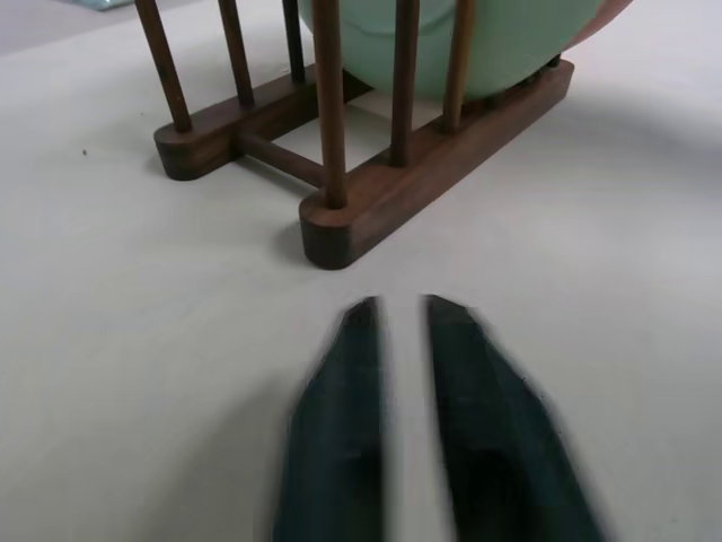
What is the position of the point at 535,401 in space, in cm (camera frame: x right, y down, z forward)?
(2.7, 2.0, 6.8)

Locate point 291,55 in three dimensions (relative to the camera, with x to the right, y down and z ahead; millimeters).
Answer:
(-37, -118, 241)

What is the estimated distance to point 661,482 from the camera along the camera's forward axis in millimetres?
109

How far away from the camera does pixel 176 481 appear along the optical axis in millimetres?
110

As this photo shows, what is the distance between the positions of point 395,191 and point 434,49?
0.069m

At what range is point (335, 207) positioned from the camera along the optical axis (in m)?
0.163

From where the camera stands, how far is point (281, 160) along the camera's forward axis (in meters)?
0.202

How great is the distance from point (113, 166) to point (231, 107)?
0.219 ft

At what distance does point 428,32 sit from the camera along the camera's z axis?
7.35 inches

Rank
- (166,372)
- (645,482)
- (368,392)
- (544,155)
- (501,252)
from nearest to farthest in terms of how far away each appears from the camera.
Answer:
(368,392), (645,482), (166,372), (501,252), (544,155)

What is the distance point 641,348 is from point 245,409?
0.397 ft

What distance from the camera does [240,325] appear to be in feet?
0.484

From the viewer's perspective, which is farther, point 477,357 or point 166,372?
point 166,372

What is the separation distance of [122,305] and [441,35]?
16.4 centimetres

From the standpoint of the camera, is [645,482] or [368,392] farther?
[645,482]

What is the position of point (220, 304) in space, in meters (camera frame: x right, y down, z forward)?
(-0.049, 0.011, 0.155)

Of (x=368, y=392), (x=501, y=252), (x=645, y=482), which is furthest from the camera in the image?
(x=501, y=252)

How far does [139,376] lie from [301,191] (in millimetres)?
108

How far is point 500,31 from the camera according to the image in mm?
177

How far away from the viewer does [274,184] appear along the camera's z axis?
0.690 feet

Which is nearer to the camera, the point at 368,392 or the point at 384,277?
the point at 368,392

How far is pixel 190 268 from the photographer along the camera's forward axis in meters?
0.168

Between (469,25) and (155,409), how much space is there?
0.571 ft
